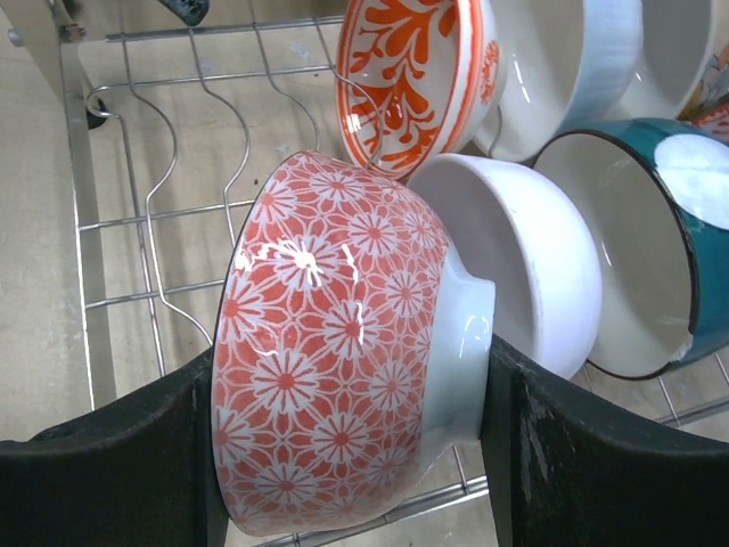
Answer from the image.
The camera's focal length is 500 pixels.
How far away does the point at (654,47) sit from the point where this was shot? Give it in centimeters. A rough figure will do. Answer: Its depth is about 26 cm.
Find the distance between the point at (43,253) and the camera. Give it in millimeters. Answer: It's about 278 mm away.
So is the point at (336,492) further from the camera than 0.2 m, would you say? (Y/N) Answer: N.
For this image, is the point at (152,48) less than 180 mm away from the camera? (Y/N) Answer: N.
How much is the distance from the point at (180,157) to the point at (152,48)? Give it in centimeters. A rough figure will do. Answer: I get 9 cm.
